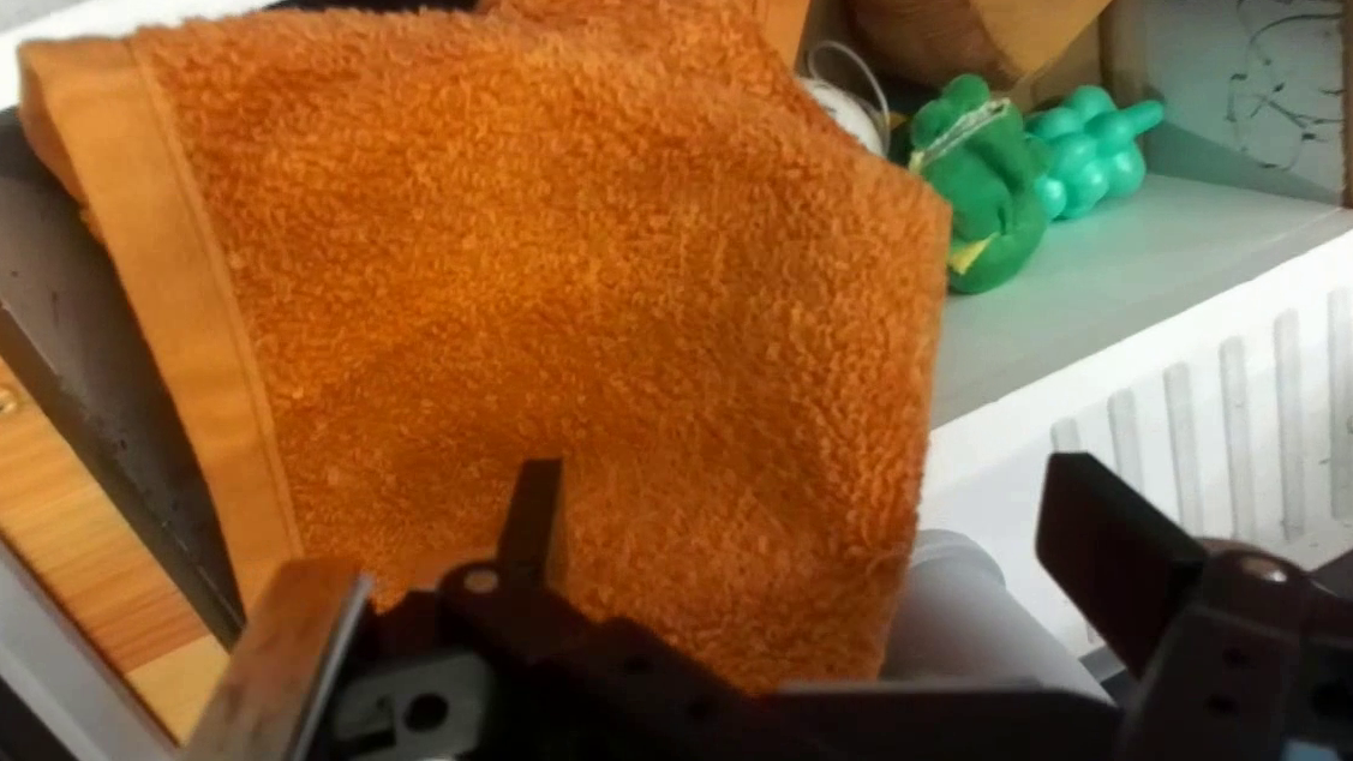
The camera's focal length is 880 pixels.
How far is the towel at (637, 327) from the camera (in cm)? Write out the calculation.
Actual span ~ 13.8 cm
Edge pixels: (139, 327), (939, 327)
Apparent span = 939 - 139 = 800 px
Distance from the camera = focal length * actual span / apparent span = 880 * 13.8 / 800 = 15.2 cm
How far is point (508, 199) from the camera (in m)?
0.16
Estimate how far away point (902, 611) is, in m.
0.22
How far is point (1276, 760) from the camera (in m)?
0.08
